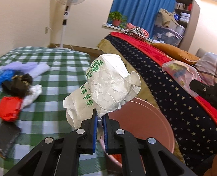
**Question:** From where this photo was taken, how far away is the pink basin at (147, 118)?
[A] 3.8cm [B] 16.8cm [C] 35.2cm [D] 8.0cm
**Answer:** [C] 35.2cm

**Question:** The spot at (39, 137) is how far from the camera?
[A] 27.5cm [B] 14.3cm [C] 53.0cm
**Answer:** [B] 14.3cm

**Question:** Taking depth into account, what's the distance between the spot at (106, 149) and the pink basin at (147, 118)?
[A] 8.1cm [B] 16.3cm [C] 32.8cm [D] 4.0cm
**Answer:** [C] 32.8cm

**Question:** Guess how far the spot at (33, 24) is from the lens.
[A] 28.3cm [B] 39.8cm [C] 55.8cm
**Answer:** [C] 55.8cm

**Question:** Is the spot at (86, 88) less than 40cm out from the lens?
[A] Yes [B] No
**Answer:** [A] Yes

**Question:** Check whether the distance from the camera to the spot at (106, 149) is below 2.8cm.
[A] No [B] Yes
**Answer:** [A] No

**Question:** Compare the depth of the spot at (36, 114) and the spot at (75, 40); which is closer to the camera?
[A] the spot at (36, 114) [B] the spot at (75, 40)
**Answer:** [A] the spot at (36, 114)

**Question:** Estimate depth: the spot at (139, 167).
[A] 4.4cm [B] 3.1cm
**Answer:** [A] 4.4cm

